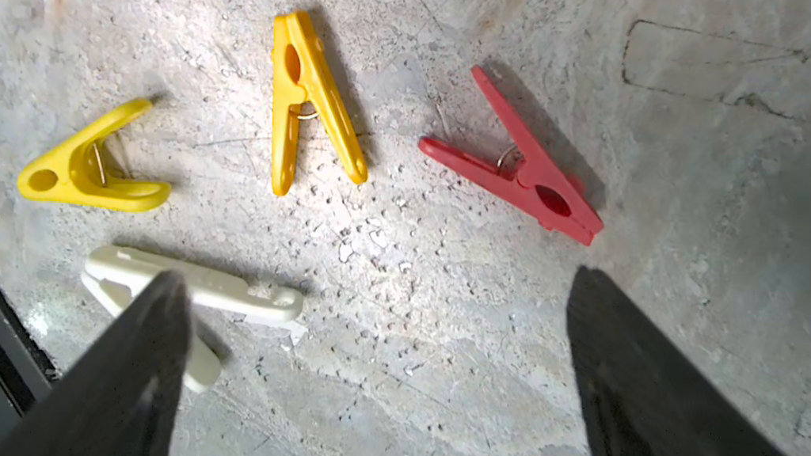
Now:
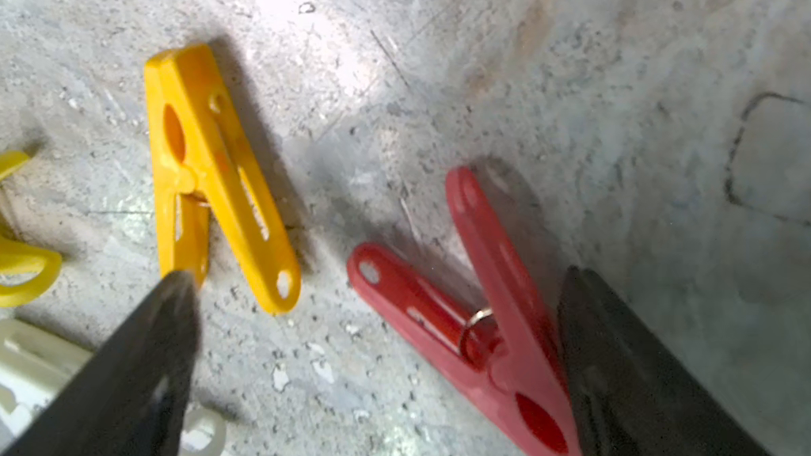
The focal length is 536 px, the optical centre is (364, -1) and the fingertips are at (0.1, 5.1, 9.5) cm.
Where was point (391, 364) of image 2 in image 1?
[427, 223]
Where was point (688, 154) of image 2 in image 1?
[602, 57]
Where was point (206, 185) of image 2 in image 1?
[313, 96]
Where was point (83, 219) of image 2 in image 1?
[191, 152]
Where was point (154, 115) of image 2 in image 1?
[278, 53]
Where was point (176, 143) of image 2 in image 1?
[293, 70]
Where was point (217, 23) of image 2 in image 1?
out of view
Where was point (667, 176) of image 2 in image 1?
[592, 72]
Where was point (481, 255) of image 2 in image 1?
[504, 109]
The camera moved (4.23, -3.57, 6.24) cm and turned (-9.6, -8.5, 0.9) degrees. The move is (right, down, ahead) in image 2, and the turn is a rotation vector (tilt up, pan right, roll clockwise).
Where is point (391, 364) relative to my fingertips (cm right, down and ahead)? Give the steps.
In image 1: (427, 223)
Lens distortion: small
Without the rotation = (427, 223) rotated by (9.6, 8.5, -0.9) degrees = (507, 127)
Parallax in y = 127 - 364 = -237 px
Pixels from centre = 127 - (-1) = 128 px
Depth = (focal length * move down - pixels from centre * move ahead) / parallax = (536 * (-3.57) - 128 * 6.24) / (-237) = (-1913.52 - 798.72) / (-237) = -2712.24 / (-237) = 11.4 cm
Right of the camera ≈ 0.6 cm
Down from the camera ≈ 7.3 cm
From the fingertips = (right, down, depth) - fingertips = (0.6, 7.3, 11.4) - (0.1, 5.1, 9.5) = (0.5, 2.2, 1.9) cm
Would closing now pinch that exact spot? no
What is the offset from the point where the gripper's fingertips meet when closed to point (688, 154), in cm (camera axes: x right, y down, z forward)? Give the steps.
In image 1: (602, 57)
Lens distortion: small
Without the rotation = (602, 57) rotated by (9.6, 8.5, -0.9) degrees = (704, -37)
Parallax in y = -37 - 154 = -191 px
Pixels from centre = -37 - (-1) = -36 px
Depth = (focal length * move down - pixels from centre * move ahead) / parallax = (536 * (-3.57) - (-36) * 6.24) / (-191) = (-1913.52 - (-224.64)) / (-191) = -1688.88 / (-191) = 8.8 cm
Right of the camera = (x - centre x) * depth / focal length = (688 - 364) * 8.8 / 536 = 5.3 cm
Down from the camera = (y - centre y) * depth / focal length = (154 - (-1)) * 8.8 / 536 = 2.5 cm
From the fingertips = (right, down, depth) - fingertips = (5.3, 2.5, 8.8) - (0.1, 5.1, 9.5) = (5.2, -2.6, -0.7) cm
Would closing now pinch that exact spot? no
